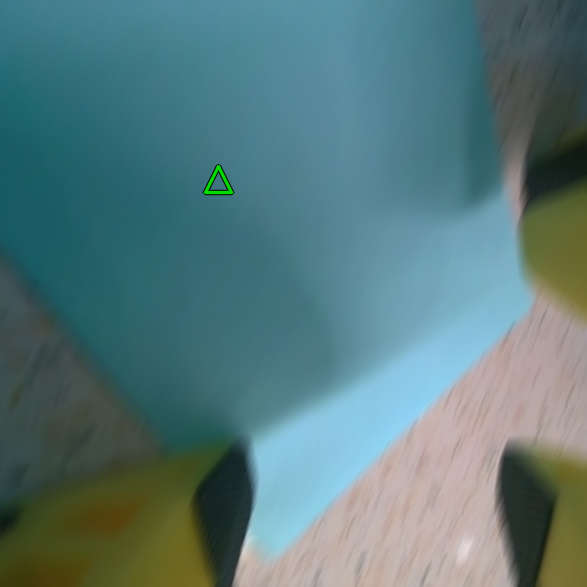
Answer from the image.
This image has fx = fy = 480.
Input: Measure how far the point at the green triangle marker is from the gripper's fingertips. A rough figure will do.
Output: Distance is 6 centimetres.
